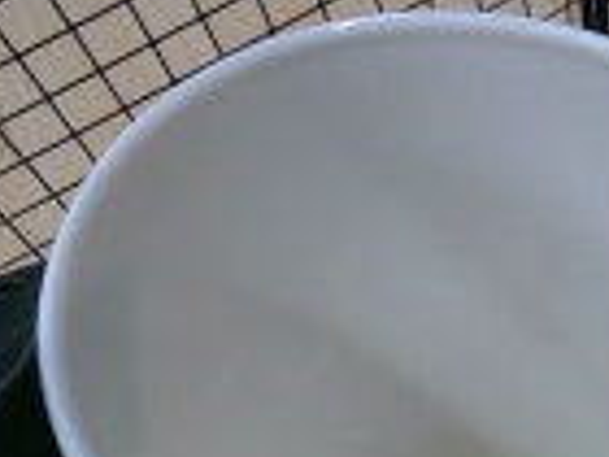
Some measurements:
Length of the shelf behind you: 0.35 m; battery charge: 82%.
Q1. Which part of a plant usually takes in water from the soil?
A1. The roots

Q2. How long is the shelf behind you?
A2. The shelf behind you is 0.35 m long.

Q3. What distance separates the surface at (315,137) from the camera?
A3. 9.9 cm

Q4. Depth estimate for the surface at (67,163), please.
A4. 34.8 cm

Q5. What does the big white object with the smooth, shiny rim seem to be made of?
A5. Glazed ceramic or plastic

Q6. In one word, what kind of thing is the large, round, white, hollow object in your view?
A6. Container

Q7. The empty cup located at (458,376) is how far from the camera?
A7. 13.0 cm

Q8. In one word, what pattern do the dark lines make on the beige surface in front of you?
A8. Grid

